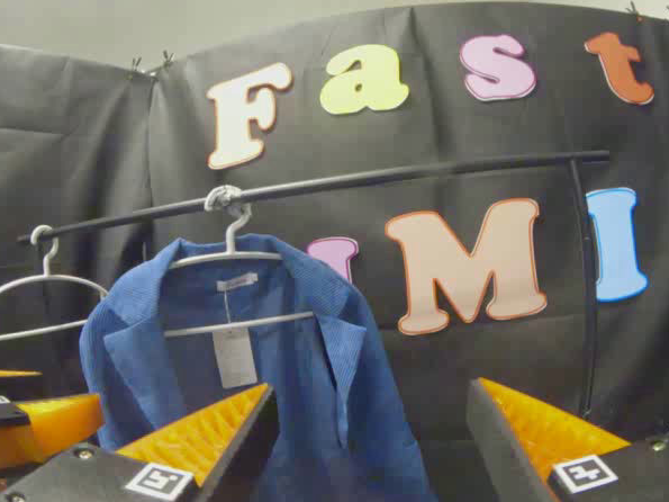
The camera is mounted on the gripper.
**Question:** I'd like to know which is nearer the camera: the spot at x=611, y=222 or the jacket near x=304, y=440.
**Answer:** the jacket near x=304, y=440

